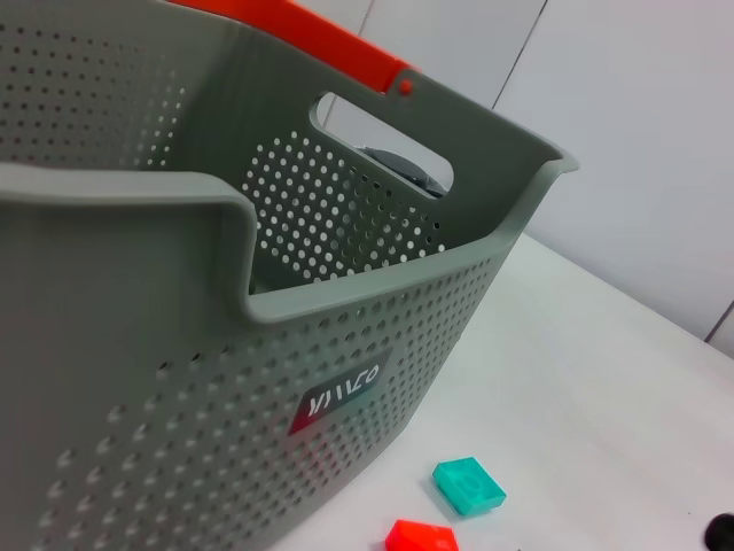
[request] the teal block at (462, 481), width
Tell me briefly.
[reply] Looks like 1.4 in.
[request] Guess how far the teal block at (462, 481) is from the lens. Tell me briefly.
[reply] About 15.9 in.
